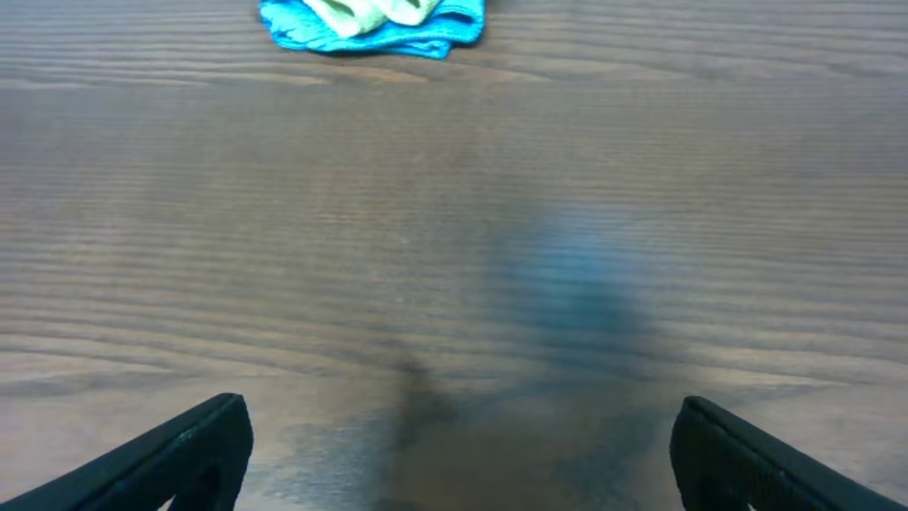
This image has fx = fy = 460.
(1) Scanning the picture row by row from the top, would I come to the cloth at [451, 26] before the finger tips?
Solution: yes
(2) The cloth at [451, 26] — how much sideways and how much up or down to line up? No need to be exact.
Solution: 0 centimetres left; 8 centimetres up
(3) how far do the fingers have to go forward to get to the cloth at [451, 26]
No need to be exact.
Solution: 24 centimetres
